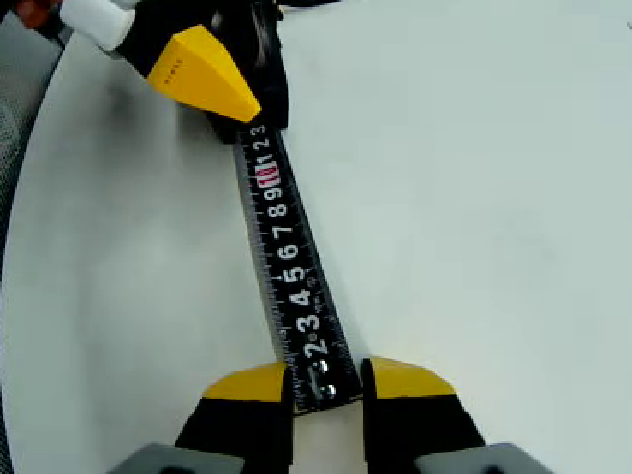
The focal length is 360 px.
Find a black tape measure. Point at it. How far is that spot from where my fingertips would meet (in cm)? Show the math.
Where the fingertips would meet: at (342, 357), depth ≈ 12.5 cm
Black tape measure: at (309, 332), depth ≈ 11.8 cm
Ahead = object depth - fingertip depth = 11.8 - 12.5 = -0.7 cm
Right of the fingertips ≈ -1.2 cm
Down from the fingertips ≈ -1.4 cm
Total distance = √(ahead² + right² + down²) = √((-0.7)² + (-1.2)² + (-1.4)²) = 2.0 cm
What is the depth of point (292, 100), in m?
0.203
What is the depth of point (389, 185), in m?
0.168
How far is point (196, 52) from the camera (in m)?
0.126
